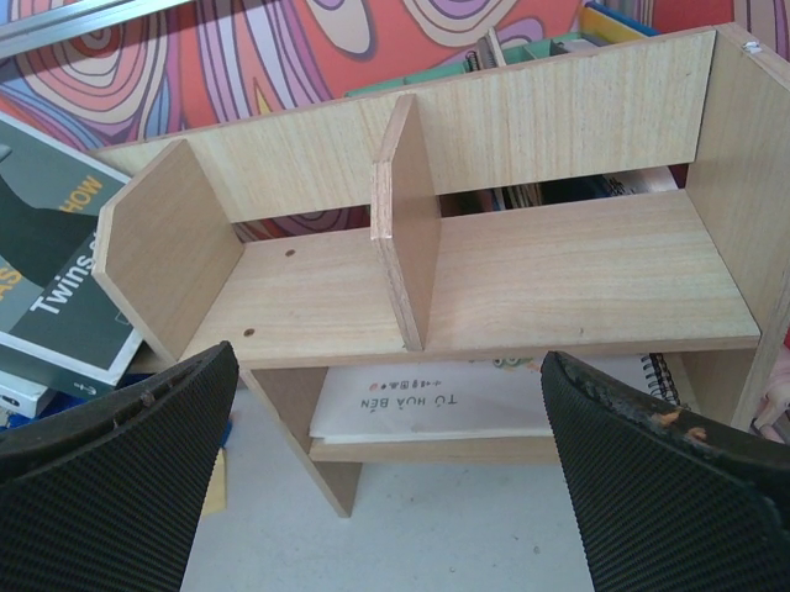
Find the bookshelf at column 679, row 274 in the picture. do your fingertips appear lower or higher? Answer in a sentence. In the picture, the fingertips appear lower than the bookshelf at column 679, row 274.
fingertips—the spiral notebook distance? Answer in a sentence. The distance separating the spiral notebook from the fingertips is 27.2 cm.
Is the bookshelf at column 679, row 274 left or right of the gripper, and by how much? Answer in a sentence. To be in line with the bookshelf at column 679, row 274, the fingertips should slide 17.5 cm right.
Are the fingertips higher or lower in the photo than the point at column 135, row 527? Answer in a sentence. The fingertips are higher in the photo.
